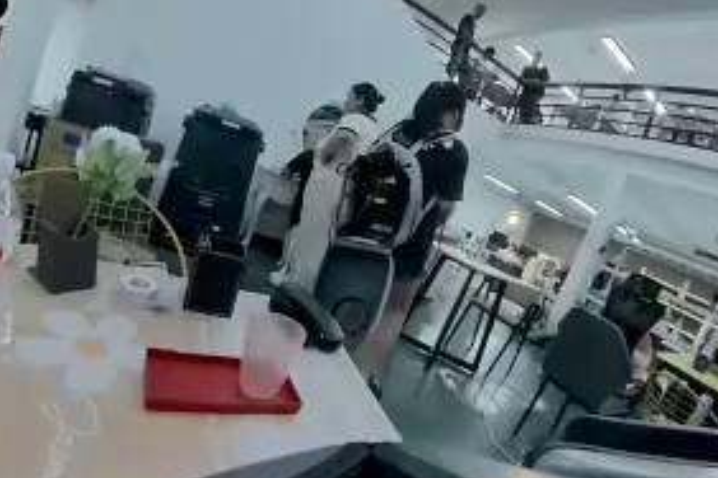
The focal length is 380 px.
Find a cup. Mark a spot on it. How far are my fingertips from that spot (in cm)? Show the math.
Where the fingertips would meet: at (390, 434), depth ≈ 11.0 cm
Cup: at (273, 336), depth ≈ 47.3 cm
Forward = object depth − fingertip depth = 47.3 − 11.0 = 36.3 cm
Right of the fingertips ≈ -12.3 cm
Down from the fingertips ≈ 4.6 cm
Straight-line distance = √(forward² + right² + down²) = √(36.3² + (-12.3)² + 4.6²) = 38.6 cm
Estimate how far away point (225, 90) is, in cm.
280.7
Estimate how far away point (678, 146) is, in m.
3.624
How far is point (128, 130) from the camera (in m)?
2.181
